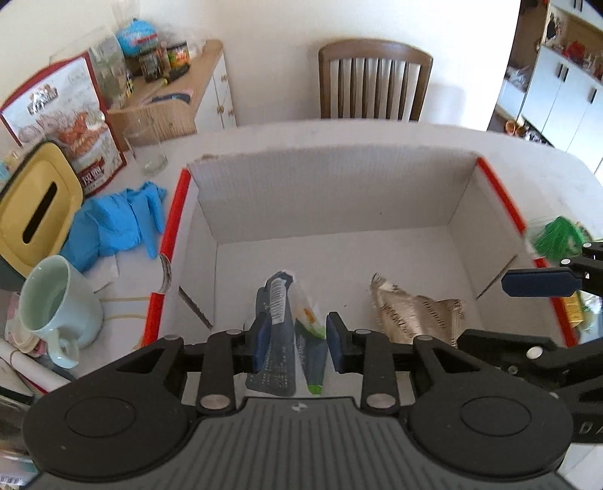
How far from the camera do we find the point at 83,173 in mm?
345

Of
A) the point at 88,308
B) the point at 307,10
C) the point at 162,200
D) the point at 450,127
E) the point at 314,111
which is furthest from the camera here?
the point at 314,111

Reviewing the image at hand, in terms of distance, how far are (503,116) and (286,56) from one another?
2.554 m

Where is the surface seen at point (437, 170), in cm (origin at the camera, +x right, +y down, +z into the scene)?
(13.5, -7.9, 24.3)

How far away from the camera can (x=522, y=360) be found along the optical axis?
0.083 m

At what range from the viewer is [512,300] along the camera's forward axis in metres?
0.195

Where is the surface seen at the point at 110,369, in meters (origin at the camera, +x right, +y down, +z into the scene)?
(-0.055, 0.034, 0.064)

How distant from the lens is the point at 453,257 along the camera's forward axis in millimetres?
288

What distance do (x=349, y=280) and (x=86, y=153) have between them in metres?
0.427

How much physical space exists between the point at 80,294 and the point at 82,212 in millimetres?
141

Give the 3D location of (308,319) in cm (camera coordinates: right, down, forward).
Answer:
(0.8, 5.2, 21.1)

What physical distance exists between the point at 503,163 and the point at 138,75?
1.016 meters

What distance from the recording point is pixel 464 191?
0.867 ft

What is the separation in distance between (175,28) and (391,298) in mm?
1038

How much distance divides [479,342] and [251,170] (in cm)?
21.3

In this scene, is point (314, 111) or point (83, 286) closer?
point (83, 286)

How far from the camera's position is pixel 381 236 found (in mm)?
308

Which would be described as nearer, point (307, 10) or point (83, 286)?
point (83, 286)

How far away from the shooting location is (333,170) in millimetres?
245

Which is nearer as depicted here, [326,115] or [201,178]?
[201,178]

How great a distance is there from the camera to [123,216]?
288mm

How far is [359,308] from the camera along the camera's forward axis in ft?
0.860

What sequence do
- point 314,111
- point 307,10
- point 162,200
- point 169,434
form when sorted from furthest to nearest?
1. point 314,111
2. point 307,10
3. point 162,200
4. point 169,434
